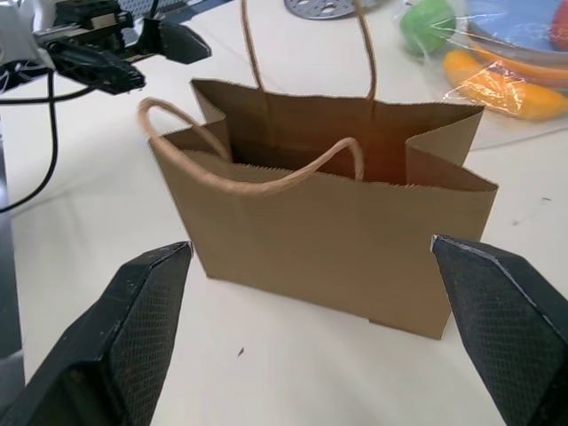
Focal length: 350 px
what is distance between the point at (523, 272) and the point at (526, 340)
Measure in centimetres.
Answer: It comes to 1.3 cm.
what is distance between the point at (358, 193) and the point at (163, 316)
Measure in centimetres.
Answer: It comes to 13.3 cm.
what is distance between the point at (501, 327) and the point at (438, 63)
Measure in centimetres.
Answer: It comes to 47.7 cm.
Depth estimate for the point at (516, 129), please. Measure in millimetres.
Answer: About 389 mm from the camera.
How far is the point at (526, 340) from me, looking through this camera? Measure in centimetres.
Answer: 6.4 cm.
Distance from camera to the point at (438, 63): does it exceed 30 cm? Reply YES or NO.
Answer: YES.
